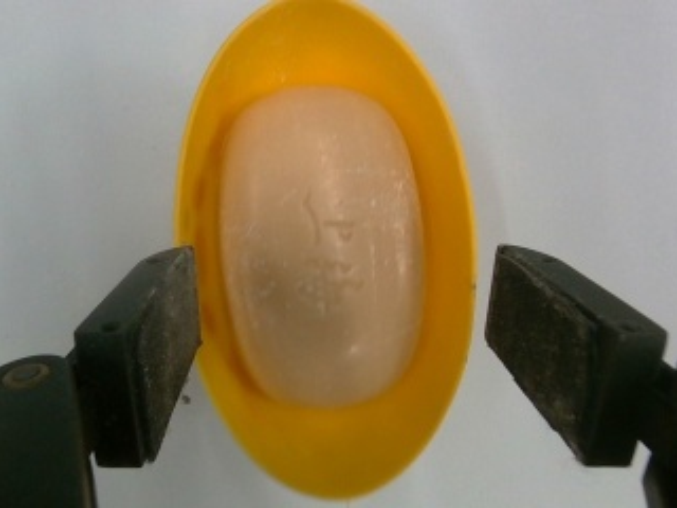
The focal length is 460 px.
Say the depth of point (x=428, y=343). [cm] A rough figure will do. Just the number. 14
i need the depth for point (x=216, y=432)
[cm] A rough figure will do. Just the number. 17
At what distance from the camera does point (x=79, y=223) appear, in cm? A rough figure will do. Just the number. 16
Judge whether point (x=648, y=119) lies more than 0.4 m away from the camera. No
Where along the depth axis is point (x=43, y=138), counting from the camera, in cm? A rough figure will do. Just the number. 15
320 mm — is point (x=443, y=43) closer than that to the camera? Yes
